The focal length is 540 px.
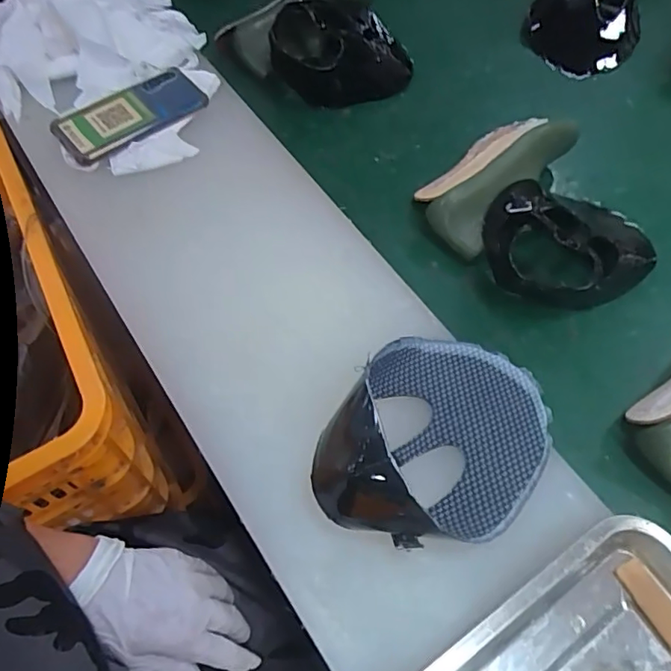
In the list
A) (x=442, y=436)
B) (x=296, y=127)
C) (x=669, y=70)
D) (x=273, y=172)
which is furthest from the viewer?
(x=669, y=70)

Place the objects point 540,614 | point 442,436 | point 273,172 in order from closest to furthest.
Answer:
point 540,614, point 442,436, point 273,172

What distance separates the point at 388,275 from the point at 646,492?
0.311 meters

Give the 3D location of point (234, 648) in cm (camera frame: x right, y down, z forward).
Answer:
(-7.8, 24.2, 41.5)

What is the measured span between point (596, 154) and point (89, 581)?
71.7 cm

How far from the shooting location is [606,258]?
0.574 meters

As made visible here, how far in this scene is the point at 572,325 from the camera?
0.578m

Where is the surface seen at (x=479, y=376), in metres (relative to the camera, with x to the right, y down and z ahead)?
(0.129, 0.037, 0.481)

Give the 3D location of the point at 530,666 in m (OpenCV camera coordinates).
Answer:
(0.136, 0.230, 0.374)

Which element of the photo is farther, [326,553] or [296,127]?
[296,127]

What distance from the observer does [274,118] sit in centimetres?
69.1

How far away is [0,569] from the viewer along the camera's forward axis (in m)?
0.285

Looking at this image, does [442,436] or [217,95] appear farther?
[217,95]

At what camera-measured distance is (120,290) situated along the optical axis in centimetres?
52.0

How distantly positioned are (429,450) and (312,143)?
0.438 metres

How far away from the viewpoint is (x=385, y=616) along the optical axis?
0.393 meters

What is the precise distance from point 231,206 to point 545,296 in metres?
0.354

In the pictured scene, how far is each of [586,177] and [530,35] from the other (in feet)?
0.944

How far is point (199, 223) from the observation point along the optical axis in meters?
0.556

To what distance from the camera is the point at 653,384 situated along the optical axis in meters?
0.539

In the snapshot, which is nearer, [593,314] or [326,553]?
[326,553]

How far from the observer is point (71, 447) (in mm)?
459

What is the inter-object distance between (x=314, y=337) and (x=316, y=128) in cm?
34.4
